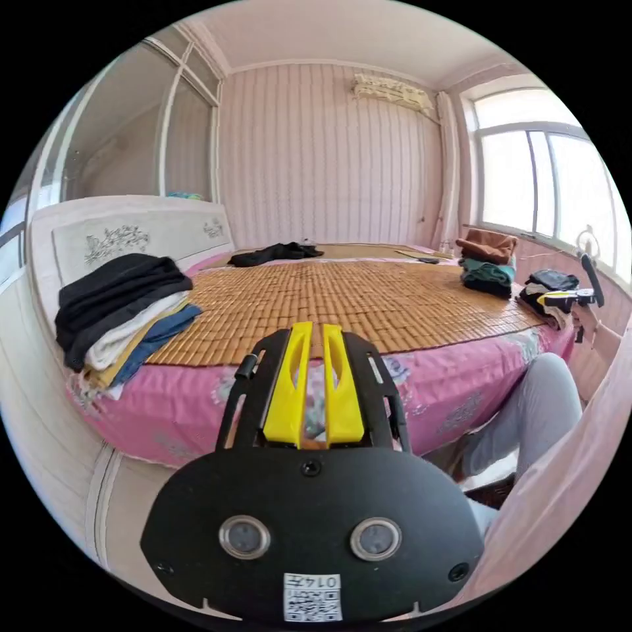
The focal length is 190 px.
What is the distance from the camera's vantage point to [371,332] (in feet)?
1.698

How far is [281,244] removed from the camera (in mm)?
1718

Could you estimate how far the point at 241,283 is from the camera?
99.3 centimetres

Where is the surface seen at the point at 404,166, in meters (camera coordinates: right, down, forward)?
(1.329, -2.385, 2.040)

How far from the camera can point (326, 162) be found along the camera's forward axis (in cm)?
204.2

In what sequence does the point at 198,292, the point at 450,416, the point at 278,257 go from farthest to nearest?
the point at 278,257, the point at 198,292, the point at 450,416

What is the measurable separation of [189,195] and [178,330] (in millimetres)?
2096

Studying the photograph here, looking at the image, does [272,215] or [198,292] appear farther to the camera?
[272,215]

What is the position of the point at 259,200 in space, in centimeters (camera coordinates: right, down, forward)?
(-84.5, -175.1, 225.3)

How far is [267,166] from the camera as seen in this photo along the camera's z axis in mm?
2001

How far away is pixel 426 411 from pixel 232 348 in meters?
0.501

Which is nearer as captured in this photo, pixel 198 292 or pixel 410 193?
pixel 198 292

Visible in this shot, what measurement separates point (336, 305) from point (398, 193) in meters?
2.754

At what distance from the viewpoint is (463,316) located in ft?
1.895

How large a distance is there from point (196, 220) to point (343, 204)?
1.964 m

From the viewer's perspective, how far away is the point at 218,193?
2.056 meters

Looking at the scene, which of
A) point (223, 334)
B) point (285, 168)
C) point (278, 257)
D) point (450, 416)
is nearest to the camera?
point (450, 416)

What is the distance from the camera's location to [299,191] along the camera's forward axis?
2.248 metres

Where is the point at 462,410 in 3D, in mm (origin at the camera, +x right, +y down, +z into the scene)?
(384, 233, 368)

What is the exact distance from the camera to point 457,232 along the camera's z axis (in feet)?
7.332

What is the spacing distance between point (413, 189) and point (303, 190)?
172.6 centimetres

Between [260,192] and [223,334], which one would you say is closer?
[223,334]

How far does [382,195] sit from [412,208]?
0.552 meters
